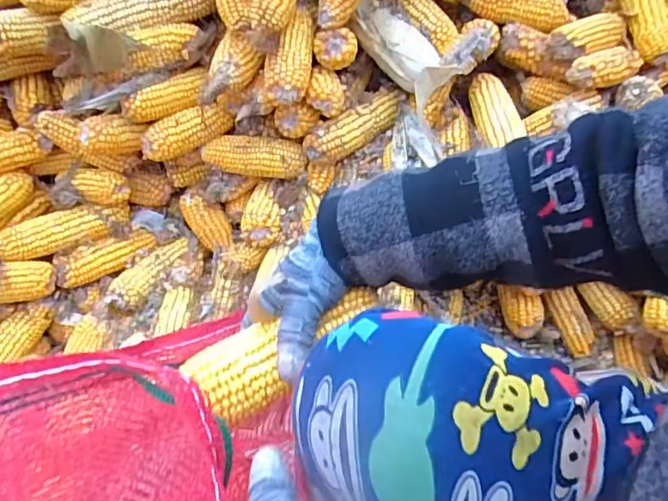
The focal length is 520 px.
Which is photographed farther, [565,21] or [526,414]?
[565,21]

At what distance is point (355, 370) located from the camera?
0.265 meters

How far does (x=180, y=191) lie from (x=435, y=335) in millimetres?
580

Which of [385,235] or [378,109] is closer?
[385,235]

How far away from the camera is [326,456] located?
0.262 m

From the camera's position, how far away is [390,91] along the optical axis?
0.697 metres

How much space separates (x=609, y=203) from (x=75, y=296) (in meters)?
0.671

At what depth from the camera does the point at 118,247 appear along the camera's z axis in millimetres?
719

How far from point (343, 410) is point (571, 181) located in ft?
0.639

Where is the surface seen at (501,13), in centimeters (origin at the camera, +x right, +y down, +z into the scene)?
(22.0, -31.1, 66.3)

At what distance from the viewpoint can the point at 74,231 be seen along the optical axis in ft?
2.265

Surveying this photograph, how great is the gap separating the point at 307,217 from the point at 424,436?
47.4cm

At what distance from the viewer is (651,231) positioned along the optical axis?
0.284 meters

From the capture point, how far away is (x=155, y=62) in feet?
1.991

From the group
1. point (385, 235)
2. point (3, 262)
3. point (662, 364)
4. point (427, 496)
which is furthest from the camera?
point (662, 364)

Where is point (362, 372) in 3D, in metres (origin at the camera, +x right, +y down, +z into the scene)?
(0.014, 0.059, 0.262)

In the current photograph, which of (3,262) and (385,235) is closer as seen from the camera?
(385,235)

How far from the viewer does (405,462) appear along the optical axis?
247 mm

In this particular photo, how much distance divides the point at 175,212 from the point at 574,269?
60.9 centimetres

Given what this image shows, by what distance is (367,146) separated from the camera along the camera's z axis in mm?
693

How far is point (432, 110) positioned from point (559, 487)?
51.0 cm

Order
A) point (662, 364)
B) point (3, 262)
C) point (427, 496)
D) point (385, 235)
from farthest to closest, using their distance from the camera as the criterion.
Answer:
1. point (662, 364)
2. point (3, 262)
3. point (385, 235)
4. point (427, 496)

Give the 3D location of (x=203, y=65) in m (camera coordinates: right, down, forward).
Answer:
(-0.172, -0.243, 0.654)
